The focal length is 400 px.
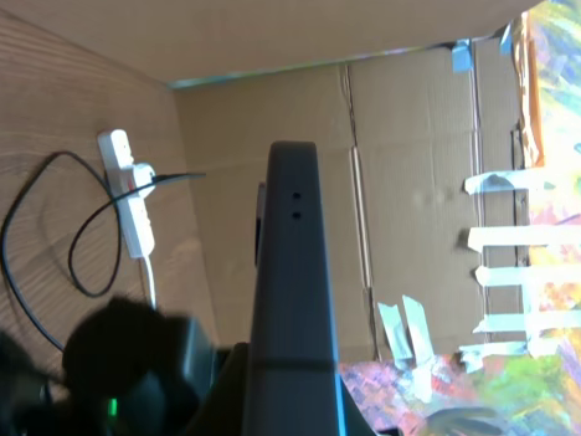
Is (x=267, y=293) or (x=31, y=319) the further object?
(x=31, y=319)

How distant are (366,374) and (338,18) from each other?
93.9 cm

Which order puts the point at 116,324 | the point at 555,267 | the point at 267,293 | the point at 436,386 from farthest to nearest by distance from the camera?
1. the point at 436,386
2. the point at 555,267
3. the point at 116,324
4. the point at 267,293

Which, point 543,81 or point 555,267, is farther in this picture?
point 555,267

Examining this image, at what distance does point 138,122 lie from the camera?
751mm

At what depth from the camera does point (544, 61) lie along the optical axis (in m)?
1.001

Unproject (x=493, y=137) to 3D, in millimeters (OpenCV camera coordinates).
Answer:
(502, -200, 1029)

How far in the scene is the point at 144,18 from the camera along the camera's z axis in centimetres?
50.5

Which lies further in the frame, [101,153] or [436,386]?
[436,386]

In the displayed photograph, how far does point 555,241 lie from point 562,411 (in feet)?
1.662

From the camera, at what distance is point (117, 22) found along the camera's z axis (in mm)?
505

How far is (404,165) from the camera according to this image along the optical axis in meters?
1.047

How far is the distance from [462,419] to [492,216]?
604mm

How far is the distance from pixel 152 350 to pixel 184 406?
0.109 feet

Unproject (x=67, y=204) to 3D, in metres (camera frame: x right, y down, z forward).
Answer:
(-0.279, -0.017, 0.487)

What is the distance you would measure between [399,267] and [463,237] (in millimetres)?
182

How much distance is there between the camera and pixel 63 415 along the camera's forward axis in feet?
0.809

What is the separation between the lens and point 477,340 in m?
1.139

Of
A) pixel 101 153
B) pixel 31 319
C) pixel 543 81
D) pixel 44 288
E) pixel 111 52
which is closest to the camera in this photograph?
pixel 31 319

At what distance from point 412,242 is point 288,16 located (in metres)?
0.690

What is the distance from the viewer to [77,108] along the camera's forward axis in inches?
21.21

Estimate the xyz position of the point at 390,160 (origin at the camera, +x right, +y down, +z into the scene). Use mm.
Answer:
(253, -145, 1045)

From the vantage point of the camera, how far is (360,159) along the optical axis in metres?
1.045
